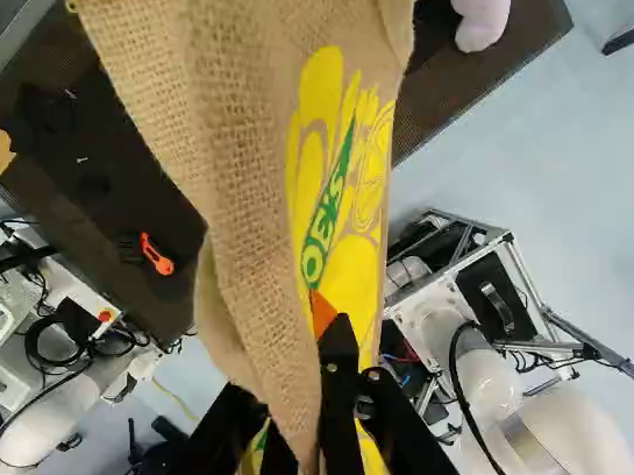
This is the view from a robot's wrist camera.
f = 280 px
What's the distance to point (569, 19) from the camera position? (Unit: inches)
I'd say 20.7 in.
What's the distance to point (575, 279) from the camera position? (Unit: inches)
I'd say 52.5 in.
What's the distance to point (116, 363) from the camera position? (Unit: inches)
I'd say 32.3 in.
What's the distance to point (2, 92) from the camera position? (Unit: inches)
I'd say 20.6 in.
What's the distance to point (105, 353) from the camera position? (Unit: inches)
I'd say 32.2 in.
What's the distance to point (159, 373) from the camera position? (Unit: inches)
I'd say 56.5 in.
